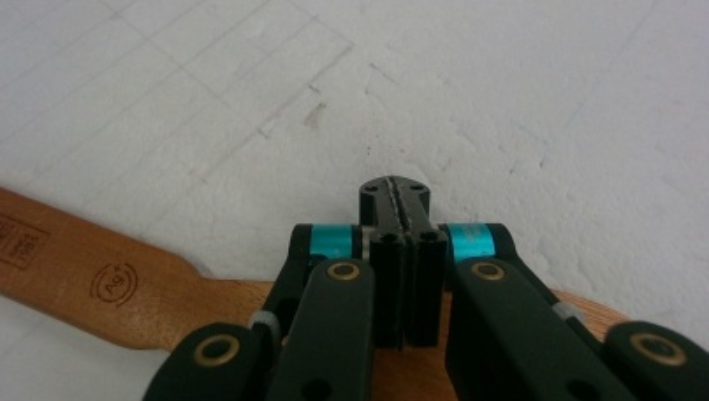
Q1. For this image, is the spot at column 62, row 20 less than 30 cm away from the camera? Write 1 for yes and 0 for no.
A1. 1

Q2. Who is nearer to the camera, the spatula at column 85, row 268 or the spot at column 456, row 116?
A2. It's the spatula at column 85, row 268.

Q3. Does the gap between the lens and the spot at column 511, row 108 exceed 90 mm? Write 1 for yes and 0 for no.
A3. 1

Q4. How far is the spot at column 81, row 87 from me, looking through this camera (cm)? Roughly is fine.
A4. 13 cm.

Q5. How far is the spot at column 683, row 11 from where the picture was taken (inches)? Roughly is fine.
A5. Somewhere near 6 in.

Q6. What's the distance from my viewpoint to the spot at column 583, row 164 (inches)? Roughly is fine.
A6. Its depth is about 5 in.

